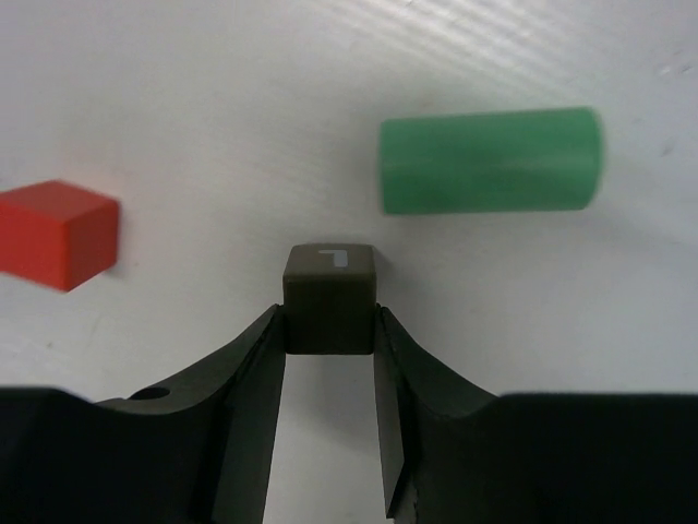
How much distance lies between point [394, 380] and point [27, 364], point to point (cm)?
21.5
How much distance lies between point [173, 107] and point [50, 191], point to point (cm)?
5.8
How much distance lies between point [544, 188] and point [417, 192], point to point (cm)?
3.6
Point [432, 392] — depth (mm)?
76
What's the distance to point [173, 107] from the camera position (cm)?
15.2
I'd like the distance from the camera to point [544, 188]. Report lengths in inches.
4.7
